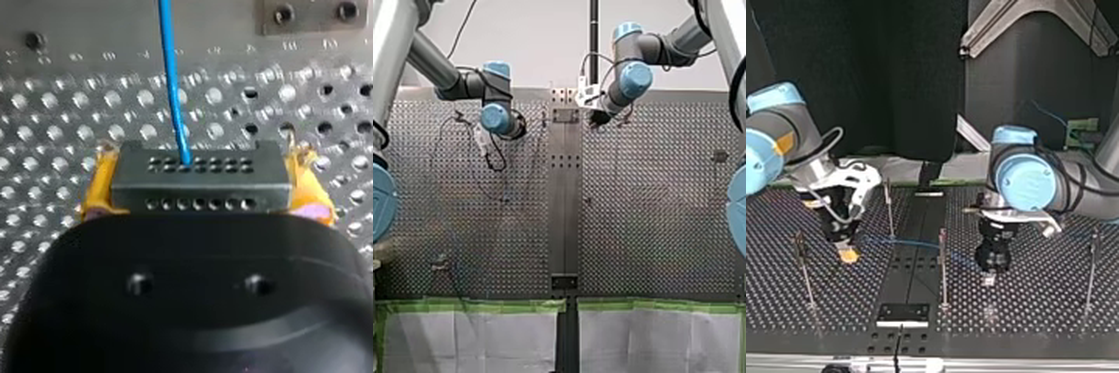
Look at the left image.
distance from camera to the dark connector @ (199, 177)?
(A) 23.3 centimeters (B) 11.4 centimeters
B
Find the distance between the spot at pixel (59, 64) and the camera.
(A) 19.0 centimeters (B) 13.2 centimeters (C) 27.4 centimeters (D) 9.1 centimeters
C
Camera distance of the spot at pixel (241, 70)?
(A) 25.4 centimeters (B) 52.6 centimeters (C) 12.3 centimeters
A
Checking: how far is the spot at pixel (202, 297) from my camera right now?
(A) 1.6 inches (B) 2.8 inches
B
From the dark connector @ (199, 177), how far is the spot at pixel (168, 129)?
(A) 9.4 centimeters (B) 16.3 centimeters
B
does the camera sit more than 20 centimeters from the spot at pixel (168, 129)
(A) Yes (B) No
A
